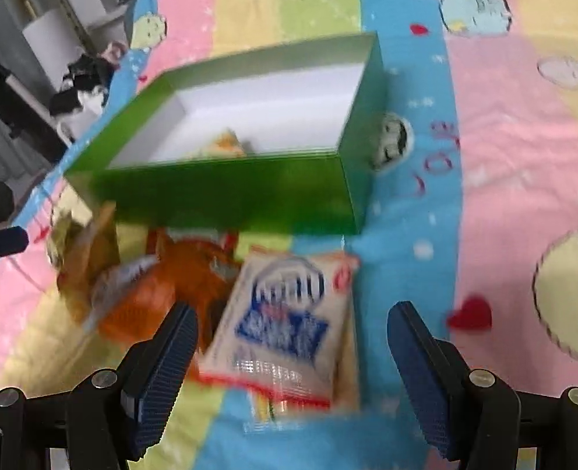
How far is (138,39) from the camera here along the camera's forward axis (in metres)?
0.555

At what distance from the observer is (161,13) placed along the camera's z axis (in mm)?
531

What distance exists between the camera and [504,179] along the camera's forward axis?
228 millimetres

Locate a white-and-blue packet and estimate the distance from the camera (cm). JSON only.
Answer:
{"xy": [282, 335], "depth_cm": 17.6}

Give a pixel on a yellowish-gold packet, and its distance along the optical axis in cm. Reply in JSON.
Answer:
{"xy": [87, 259], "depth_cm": 22.7}

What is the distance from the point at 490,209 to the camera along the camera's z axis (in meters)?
0.217

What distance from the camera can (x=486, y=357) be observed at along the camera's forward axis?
16.2 cm

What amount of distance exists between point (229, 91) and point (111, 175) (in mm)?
198

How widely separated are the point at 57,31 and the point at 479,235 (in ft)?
4.021

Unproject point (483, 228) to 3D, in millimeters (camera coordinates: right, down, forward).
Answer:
(127, -3, 211)

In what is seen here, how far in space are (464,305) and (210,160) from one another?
17.4cm

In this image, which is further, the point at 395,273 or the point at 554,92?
the point at 554,92

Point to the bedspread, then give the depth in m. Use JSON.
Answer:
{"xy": [559, 107], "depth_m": 0.251}

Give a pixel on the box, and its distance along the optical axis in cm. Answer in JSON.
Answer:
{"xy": [226, 189], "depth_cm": 23.3}

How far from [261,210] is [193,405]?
0.135 meters

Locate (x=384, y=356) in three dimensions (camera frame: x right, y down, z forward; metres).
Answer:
(0.052, 0.067, 0.183)

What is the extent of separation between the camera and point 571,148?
0.723 ft

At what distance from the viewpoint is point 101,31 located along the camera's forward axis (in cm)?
107.5

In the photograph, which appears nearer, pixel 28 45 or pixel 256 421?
pixel 256 421

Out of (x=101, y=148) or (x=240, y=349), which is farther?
(x=101, y=148)

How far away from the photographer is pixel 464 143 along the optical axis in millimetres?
266

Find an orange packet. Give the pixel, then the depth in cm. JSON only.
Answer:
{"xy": [191, 276], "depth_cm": 20.5}
